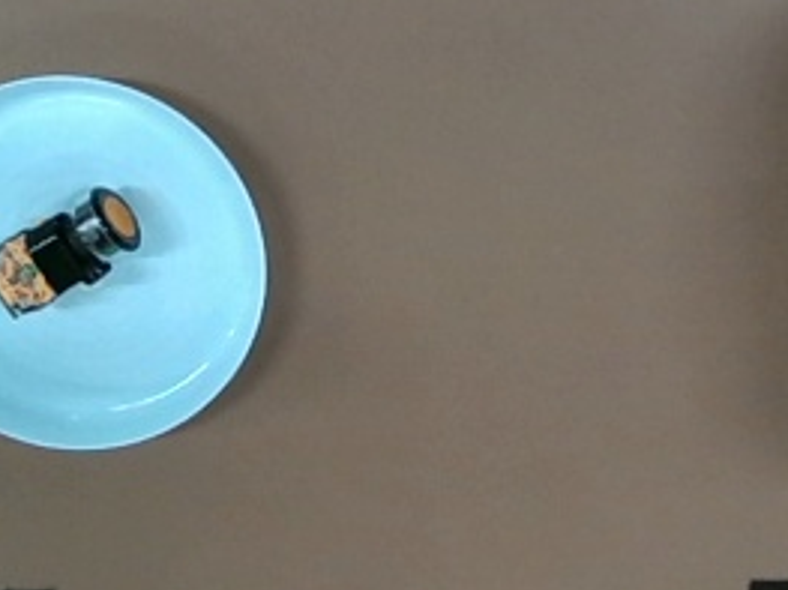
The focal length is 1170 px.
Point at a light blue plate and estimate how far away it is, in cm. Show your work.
Position in the image: (100, 369)
Opposite edges: (71, 79), (71, 447)
Span in pixels = 447 − 79 = 368 px
True span ≈ 18.2 cm
Distance from the camera = focal length × true span / span in pixels = 1170 × 18.2 / 368 = 57.9 cm
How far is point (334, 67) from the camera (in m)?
0.56
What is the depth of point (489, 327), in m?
0.58
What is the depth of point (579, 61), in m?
0.56
